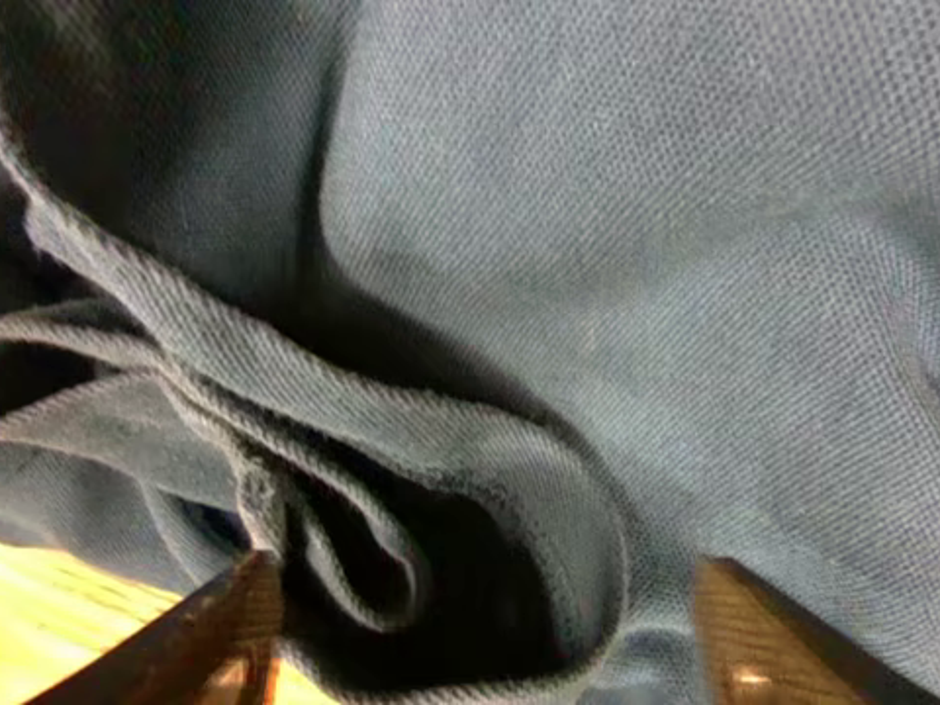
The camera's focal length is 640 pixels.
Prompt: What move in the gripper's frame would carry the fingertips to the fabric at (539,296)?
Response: 0.6 cm to the right, then 3.5 cm up, then 2.9 cm forward

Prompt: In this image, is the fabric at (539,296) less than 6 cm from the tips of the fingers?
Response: yep

